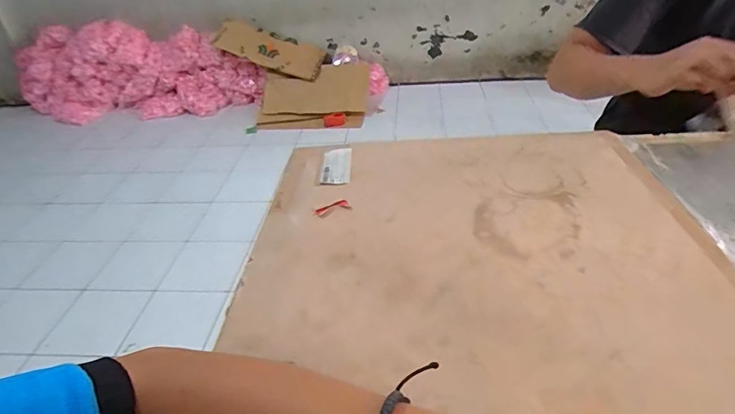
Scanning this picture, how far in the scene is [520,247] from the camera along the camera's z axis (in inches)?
17.01

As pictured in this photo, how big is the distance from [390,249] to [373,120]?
97.68 inches

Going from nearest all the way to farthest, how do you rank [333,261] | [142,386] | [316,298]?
[142,386] → [316,298] → [333,261]

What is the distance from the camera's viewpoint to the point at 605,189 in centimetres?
49.9

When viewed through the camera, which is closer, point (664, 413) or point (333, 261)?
point (664, 413)

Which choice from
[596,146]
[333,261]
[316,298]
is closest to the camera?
[316,298]

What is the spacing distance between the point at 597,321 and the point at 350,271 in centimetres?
22.0

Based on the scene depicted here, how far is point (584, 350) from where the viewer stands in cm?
32.9

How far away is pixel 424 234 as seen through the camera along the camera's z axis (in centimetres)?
45.9

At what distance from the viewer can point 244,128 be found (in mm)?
2837

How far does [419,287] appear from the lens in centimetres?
40.1

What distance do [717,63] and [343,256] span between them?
0.53 m

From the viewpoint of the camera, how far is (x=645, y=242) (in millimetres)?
418

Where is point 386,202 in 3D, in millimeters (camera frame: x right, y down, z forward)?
(22, -5, 513)

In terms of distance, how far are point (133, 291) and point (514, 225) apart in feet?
5.77

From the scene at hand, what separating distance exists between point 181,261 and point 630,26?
1.77 meters

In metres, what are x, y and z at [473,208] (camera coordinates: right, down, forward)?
(0.120, 0.002, 0.487)

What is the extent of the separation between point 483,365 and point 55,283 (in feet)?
6.99

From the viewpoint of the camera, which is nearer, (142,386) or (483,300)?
(142,386)

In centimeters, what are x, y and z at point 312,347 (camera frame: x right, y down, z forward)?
(-4.5, 11.4, 35.1)

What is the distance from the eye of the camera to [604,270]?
39.6 centimetres

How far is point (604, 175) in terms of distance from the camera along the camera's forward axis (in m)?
0.52

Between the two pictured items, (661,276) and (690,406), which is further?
(661,276)
